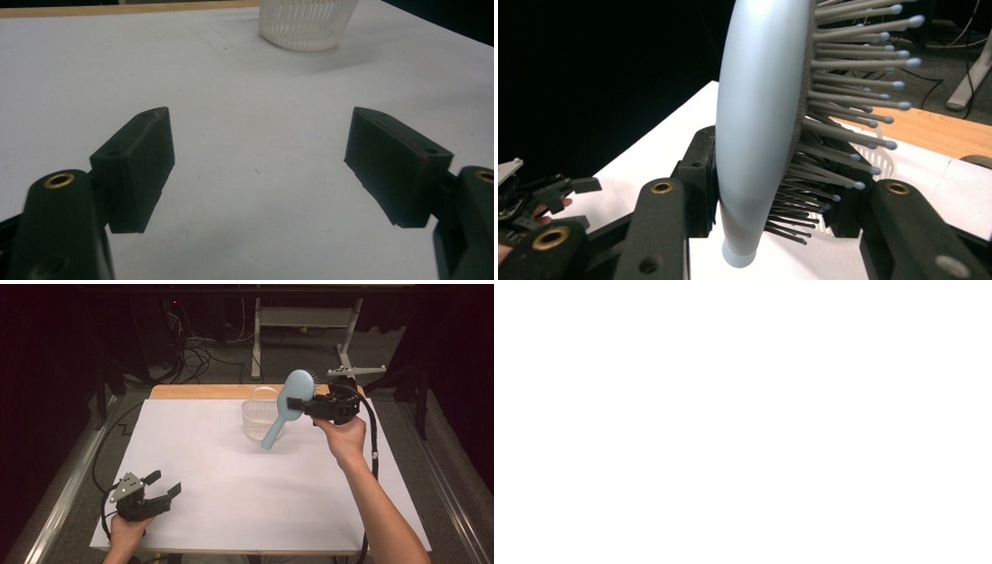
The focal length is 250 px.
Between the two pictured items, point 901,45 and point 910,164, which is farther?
point 901,45

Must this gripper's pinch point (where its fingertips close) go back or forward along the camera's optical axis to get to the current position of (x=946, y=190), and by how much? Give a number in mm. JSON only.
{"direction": "forward", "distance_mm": 194}

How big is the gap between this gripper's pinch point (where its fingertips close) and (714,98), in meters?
0.507

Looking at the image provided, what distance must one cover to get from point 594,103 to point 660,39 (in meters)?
0.410

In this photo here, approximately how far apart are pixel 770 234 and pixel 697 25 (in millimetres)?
1216

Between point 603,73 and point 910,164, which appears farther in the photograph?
point 603,73

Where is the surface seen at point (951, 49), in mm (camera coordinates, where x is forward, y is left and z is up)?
(1469, -1211, 527)

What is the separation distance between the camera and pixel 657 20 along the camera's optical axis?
1.129 m

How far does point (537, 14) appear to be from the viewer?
0.828 m

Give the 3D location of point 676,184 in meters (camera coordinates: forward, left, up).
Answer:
(0.073, 0.019, -0.013)

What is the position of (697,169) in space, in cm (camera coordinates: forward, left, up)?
(7.5, 1.4, -0.9)

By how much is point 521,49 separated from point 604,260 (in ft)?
3.581

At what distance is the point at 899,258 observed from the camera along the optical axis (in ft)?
0.177

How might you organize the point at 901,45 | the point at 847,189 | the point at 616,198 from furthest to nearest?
the point at 901,45
the point at 616,198
the point at 847,189

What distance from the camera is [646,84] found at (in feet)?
3.903

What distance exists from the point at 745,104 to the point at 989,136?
0.461 meters

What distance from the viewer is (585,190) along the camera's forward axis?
384mm

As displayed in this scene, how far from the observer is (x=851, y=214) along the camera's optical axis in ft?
0.269

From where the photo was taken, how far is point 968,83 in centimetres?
123.0

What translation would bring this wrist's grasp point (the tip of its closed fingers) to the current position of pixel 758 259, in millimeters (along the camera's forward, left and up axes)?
(203, -8, -143)

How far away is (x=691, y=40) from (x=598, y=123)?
0.601 meters

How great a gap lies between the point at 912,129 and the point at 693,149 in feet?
1.407

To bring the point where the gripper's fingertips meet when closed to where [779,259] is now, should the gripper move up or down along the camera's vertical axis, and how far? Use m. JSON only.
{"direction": "down", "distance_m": 0.140}

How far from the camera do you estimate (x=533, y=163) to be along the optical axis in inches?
37.32

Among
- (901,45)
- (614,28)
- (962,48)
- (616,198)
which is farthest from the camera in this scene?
(901,45)

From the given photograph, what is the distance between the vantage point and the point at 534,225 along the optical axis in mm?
312

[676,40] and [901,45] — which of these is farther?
[901,45]
